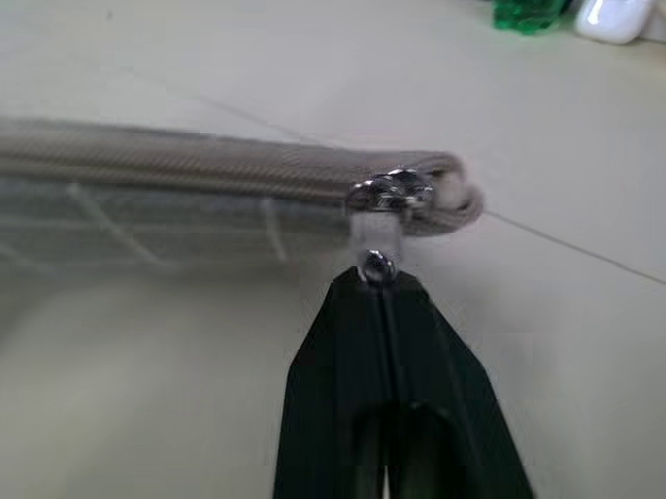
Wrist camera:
[request] In this picture, how far from the camera is the metal slider, in mm? Use a full sentence. Answer "skip" if you can't see it.
[reply] Seen from the camera, the metal slider lies at a depth of 85mm.
[request] Work out how far the spot at pixel <403, 279> is from the spot at pixel <591, 269>. Use mm. Use a full sentence.
[reply] Taking depth into account, the spot at pixel <403, 279> and the spot at pixel <591, 269> are 155mm apart.
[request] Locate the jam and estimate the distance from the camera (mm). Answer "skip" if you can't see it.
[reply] skip
